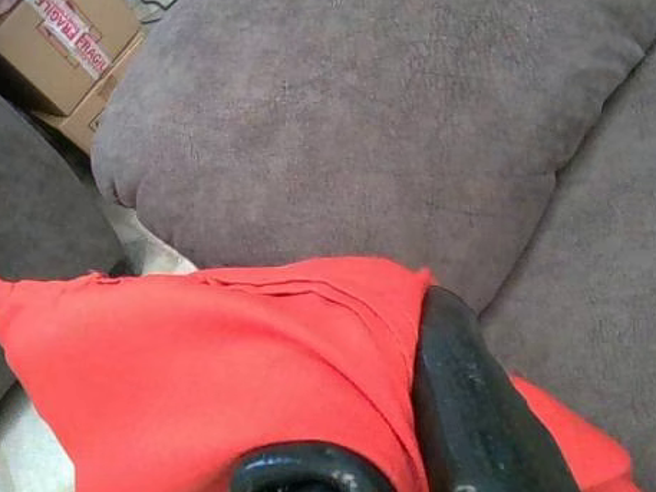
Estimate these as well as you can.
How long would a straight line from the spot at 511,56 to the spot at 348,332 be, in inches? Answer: 11.3
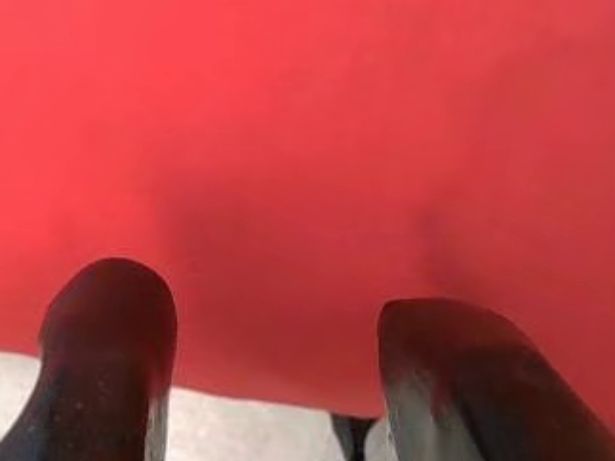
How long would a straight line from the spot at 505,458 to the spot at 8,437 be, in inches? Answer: 1.7
